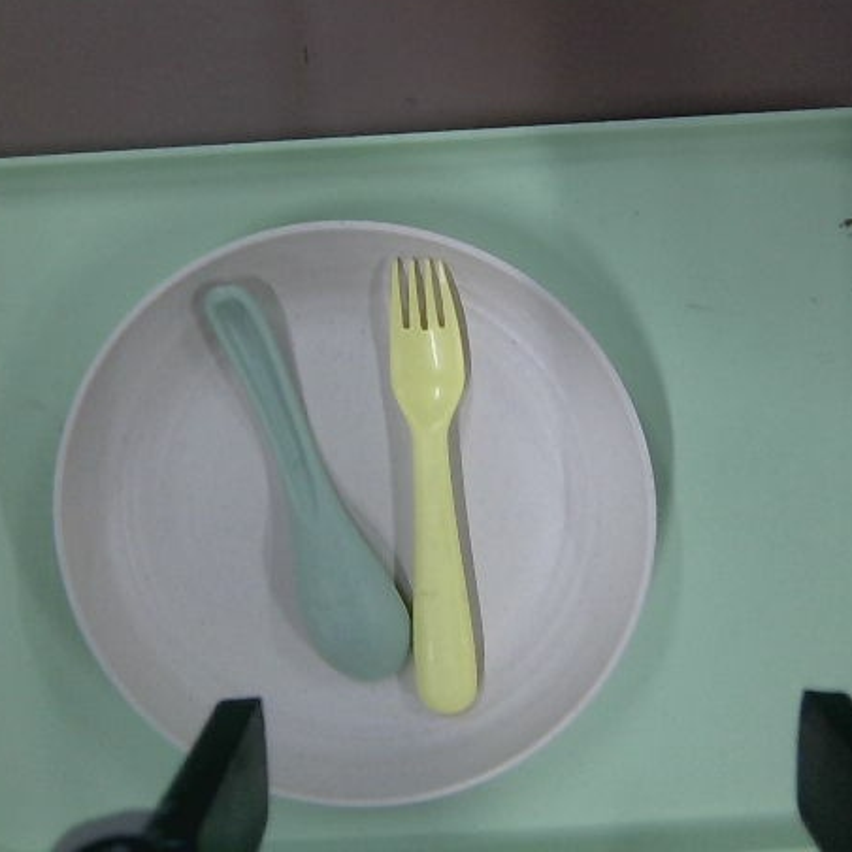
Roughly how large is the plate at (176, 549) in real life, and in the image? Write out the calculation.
True size ≈ 20.2 cm
Edge pixels: (55, 513), (655, 513)
Size in the image = 655 - 55 = 600 px
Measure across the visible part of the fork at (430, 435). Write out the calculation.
True size ≈ 16.2 cm
Edge pixels: (423, 258), (441, 710)
Size in the image = sqrt((441 - 423)^2 + (710 - 258)^2) = 452 px
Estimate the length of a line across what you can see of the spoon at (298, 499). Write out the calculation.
True size ≈ 15.0 cm
Edge pixels: (202, 300), (383, 675)
Size in the image = sqrt((383 - 202)^2 + (675 - 300)^2) = 416 px
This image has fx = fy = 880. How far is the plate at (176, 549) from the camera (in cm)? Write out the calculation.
Distance = focal length * true size / size in the image = 880 * 20.2 / 600 = 29.6 cm
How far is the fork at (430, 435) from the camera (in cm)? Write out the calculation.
Distance = focal length * true size / size in the image = 880 * 16.2 / 452 = 31.5 cm
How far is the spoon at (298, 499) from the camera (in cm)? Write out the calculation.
Distance = focal length * true size / size in the image = 880 * 15.0 / 416 = 31.7 cm
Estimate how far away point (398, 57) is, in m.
0.297
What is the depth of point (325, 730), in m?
0.327
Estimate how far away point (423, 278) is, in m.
0.297
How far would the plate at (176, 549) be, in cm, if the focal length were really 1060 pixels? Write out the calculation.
Distance = focal length * true size / size in the image = 1060 * 20.2 / 600 = 35.7 cm
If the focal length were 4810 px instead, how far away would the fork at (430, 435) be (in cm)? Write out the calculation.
Distance = focal length * true size / size in the image = 4810 * 16.2 / 452 = 172.4 cm
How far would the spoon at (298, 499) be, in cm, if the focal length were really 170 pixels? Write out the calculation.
Distance = focal length * true size / size in the image = 170 * 15.0 / 416 = 6.1 cm
